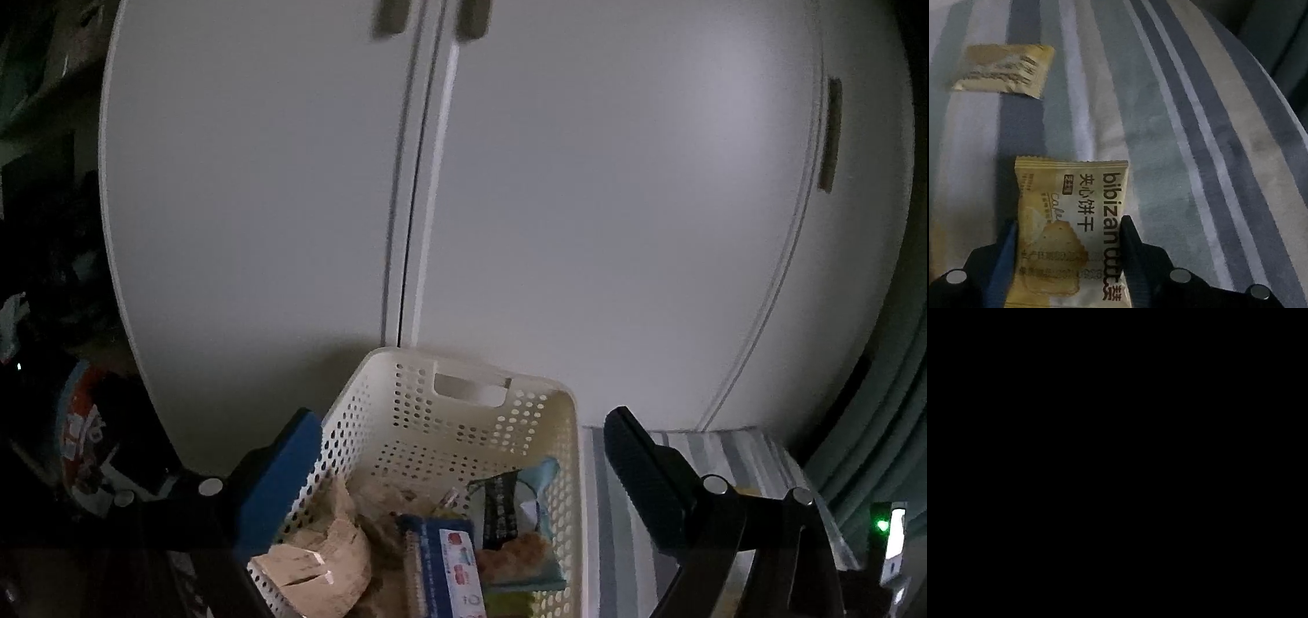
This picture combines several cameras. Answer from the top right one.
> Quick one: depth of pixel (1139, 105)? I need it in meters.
0.174m.
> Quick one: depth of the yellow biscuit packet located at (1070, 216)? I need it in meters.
0.100m.
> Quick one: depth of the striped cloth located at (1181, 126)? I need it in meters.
0.169m.
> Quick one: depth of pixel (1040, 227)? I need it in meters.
0.097m.
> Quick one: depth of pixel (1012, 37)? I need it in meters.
0.200m.
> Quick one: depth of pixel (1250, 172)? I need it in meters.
0.157m.
